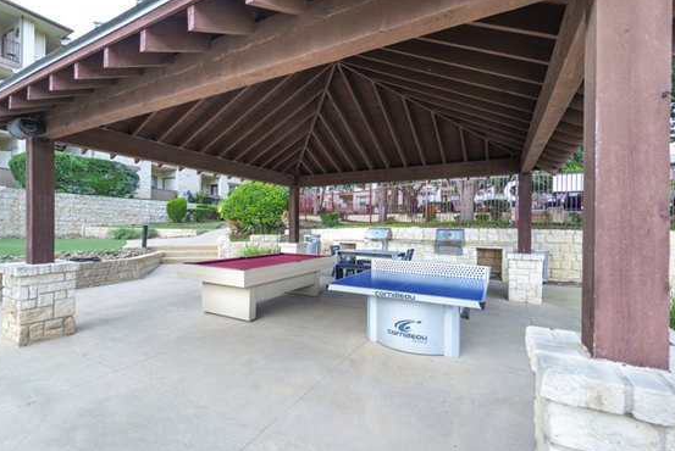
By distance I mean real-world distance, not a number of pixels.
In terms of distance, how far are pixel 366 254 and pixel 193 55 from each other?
6.22 metres

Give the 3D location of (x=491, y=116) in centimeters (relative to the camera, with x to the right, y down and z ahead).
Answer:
(242, -172, 509)

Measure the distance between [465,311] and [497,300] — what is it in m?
1.85

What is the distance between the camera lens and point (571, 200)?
30.7 ft

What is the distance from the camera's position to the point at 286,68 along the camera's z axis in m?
2.66

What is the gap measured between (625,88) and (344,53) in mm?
1720

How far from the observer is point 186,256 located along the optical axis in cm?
1191

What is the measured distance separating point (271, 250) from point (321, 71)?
629 cm

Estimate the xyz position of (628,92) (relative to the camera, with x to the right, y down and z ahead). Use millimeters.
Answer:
(1294, -595, 1457)

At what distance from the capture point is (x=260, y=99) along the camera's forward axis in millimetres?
5435

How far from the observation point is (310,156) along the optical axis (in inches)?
340

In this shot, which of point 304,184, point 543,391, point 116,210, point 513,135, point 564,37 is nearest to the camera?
point 543,391

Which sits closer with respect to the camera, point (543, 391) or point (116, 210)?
point (543, 391)

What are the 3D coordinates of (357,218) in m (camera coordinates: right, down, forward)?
(0.92, -0.31, 15.09)

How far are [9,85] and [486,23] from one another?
5186 mm

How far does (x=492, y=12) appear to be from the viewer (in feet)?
6.56

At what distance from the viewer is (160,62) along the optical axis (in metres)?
3.10

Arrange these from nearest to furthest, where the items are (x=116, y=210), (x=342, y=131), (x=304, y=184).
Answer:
(x=342, y=131) → (x=304, y=184) → (x=116, y=210)

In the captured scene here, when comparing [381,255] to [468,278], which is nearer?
[468,278]

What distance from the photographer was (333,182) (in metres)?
9.43

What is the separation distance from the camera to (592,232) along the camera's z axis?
153 cm

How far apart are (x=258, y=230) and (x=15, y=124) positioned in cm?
1001

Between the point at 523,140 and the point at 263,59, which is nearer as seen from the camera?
the point at 263,59
